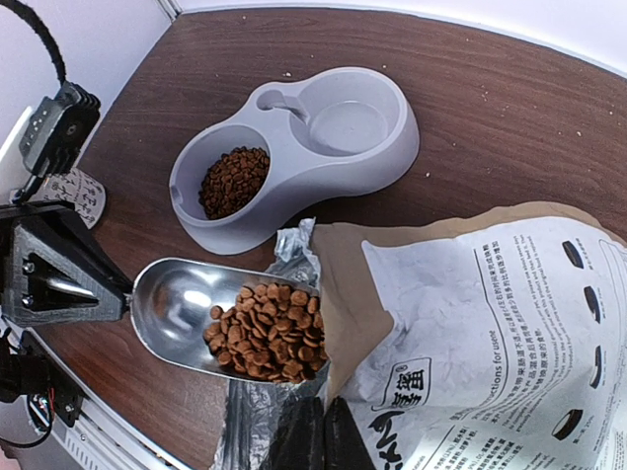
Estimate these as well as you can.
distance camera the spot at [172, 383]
34.4cm
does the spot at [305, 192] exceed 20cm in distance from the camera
yes
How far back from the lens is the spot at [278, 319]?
16.4cm
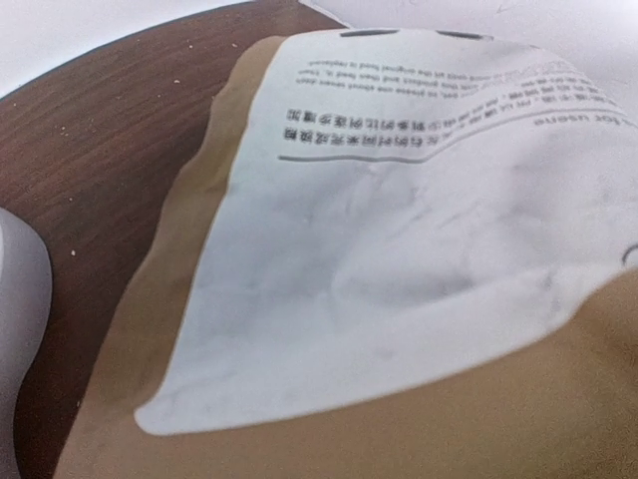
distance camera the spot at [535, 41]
36.4cm
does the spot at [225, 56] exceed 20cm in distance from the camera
yes
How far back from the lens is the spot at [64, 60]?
30.4cm
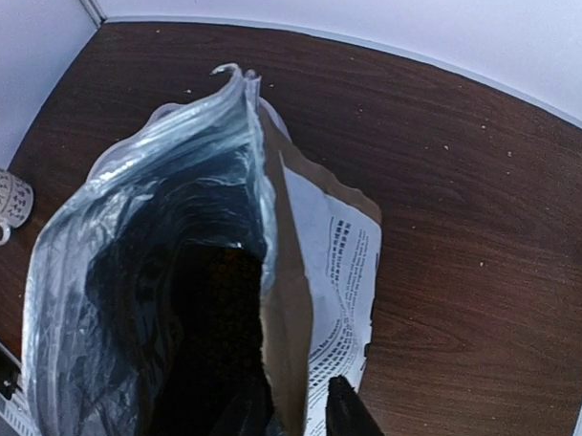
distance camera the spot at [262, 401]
7.6cm
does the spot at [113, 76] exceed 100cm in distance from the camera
no
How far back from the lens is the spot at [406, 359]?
34.4cm
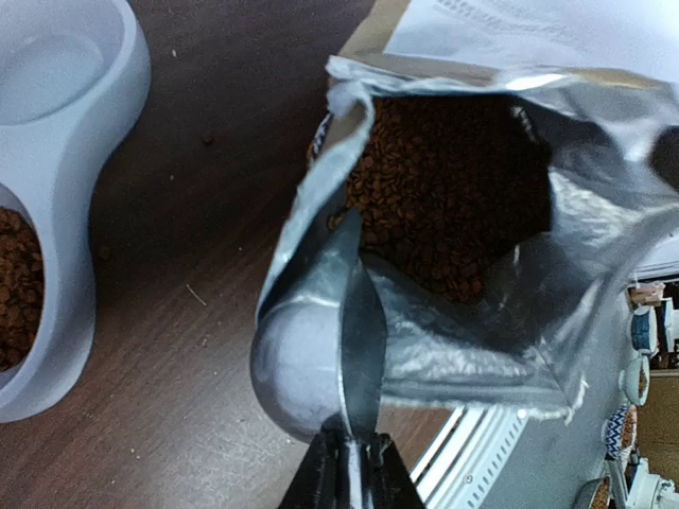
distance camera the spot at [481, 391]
13.5cm
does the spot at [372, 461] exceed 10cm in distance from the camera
no
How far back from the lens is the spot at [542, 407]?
12.5cm
